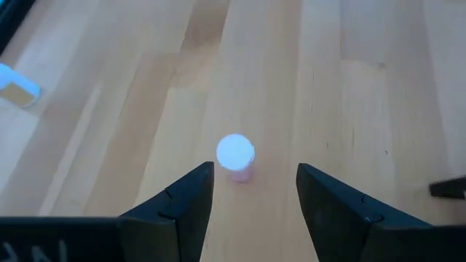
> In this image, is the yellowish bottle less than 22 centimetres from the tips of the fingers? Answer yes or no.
no
